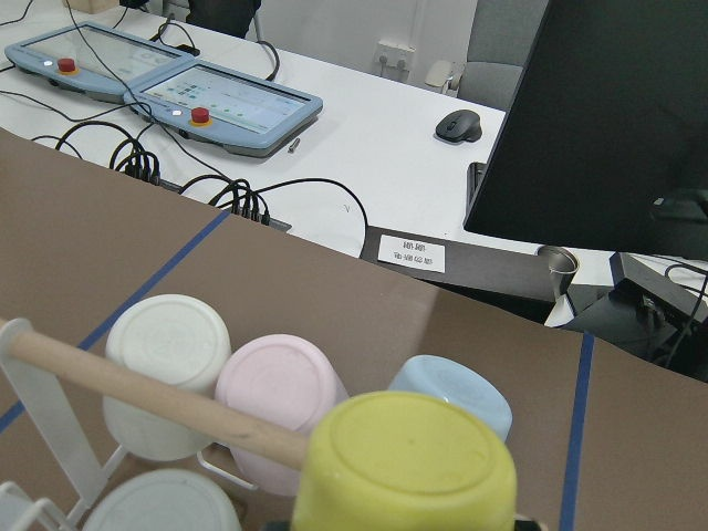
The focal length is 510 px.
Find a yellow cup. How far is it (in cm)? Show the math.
Pixel: (399, 461)
Edge pixels: (305, 461), (511, 461)
Apparent span = 511 − 305 = 206 px
True span ≈ 4.7 cm
Depth = focal length × true span / apparent span = 510 × 4.7 / 206 = 11.6 cm
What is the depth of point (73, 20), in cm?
118.1
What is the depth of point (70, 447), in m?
0.292
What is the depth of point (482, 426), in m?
0.124
